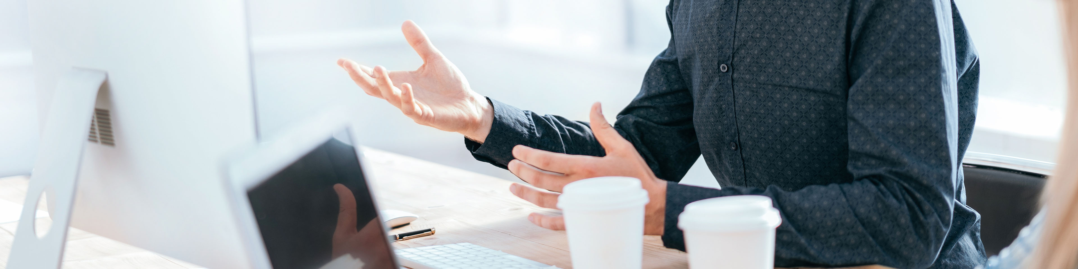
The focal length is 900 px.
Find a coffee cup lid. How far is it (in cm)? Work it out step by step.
Position in the image: (730, 214)
Edges: (678, 216), (777, 212)
Span in pixels = √((777 - 678)² + (216 - 212)²) = 99 px
Actual span ≈ 9.0 cm
Distance = focal length · actual span / span in pixels = 900 · 9.0 / 99 = 81.8 cm
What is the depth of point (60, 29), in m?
1.16
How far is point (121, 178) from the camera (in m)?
1.21
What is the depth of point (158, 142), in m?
1.15
